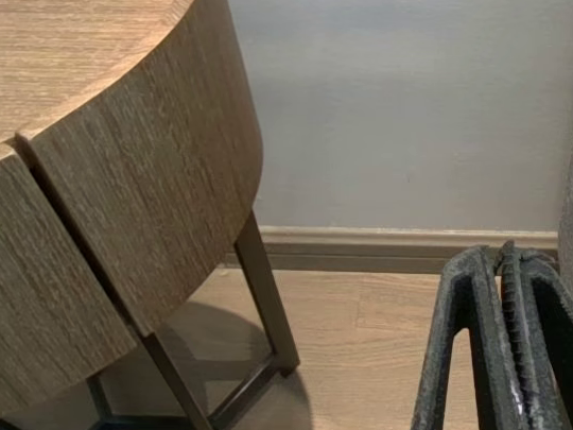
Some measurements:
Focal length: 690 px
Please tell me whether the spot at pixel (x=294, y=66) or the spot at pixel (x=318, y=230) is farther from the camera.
Looks like the spot at pixel (x=318, y=230).
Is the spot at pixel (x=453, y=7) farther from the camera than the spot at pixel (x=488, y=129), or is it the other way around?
The spot at pixel (x=488, y=129).
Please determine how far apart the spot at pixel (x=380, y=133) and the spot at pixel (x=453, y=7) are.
Close to 19 cm.
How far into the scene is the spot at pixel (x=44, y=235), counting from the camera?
Depth: 35 cm.
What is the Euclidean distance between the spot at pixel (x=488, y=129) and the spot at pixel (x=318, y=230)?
32 cm or so.
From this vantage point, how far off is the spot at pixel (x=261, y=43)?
Roughly 75 cm.
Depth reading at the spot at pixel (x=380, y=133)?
81 cm or so.
